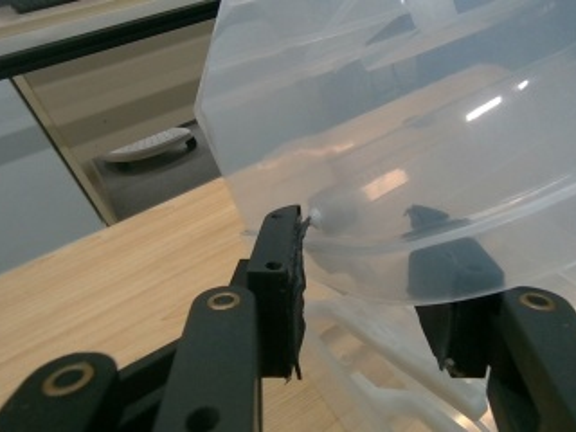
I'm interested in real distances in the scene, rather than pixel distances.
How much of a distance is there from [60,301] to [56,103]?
3.349 ft

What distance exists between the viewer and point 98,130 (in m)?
1.275

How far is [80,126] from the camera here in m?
1.247

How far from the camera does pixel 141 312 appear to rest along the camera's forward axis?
35.0 centimetres

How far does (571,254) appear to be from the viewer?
73 millimetres

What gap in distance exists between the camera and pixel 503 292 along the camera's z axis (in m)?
0.072

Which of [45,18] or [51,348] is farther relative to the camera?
[45,18]

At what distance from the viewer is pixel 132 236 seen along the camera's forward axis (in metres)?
0.442

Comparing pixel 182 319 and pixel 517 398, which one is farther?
pixel 182 319

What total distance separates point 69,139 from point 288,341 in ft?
4.515

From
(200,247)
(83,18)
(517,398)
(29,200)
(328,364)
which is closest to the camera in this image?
(517,398)

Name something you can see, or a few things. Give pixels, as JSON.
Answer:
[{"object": "box", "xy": [476, 135]}]

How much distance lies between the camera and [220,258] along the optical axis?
386mm

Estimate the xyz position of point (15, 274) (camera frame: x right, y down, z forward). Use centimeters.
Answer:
(-28.7, 6.2, 42.9)

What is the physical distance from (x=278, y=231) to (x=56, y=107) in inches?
52.61

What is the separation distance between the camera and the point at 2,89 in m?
1.092

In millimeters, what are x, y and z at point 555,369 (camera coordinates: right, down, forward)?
(38, 22, 52)

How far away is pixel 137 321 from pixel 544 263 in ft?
1.093
